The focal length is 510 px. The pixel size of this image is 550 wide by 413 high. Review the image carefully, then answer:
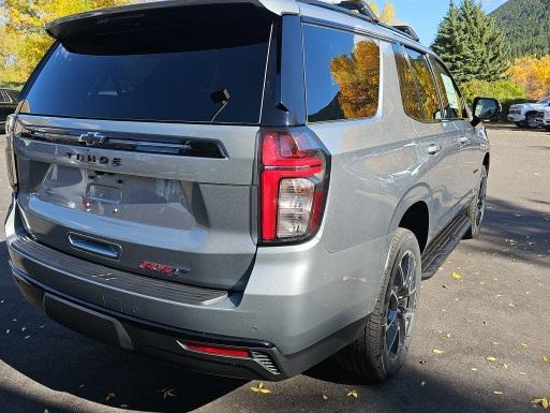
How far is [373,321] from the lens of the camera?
101 inches

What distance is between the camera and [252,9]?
81.4 inches

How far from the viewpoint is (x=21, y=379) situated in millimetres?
2855

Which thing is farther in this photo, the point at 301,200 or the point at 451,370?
the point at 451,370

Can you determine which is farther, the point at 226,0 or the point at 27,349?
the point at 27,349

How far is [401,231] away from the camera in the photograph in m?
2.85

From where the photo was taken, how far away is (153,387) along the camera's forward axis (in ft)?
9.25

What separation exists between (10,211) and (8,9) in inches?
899

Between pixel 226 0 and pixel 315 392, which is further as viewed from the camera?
pixel 315 392

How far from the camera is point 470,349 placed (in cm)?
332

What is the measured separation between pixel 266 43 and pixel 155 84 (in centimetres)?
54

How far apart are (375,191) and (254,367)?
0.98 metres

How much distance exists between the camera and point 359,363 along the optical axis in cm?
268

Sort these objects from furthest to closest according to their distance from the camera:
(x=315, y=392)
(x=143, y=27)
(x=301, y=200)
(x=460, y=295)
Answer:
(x=460, y=295) → (x=315, y=392) → (x=143, y=27) → (x=301, y=200)

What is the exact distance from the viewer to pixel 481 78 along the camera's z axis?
4378cm

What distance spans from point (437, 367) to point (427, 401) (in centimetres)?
39

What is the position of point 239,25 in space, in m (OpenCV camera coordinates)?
(-0.15, -0.77, 2.13)

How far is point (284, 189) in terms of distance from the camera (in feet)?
6.34

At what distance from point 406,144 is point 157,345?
5.67ft

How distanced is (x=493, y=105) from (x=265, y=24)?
3772mm

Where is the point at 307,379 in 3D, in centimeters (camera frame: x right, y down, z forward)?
(18, 98, 293)

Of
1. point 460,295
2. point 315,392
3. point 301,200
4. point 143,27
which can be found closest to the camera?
point 301,200

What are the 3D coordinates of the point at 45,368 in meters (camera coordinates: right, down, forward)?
(-1.36, 0.96, 2.97)
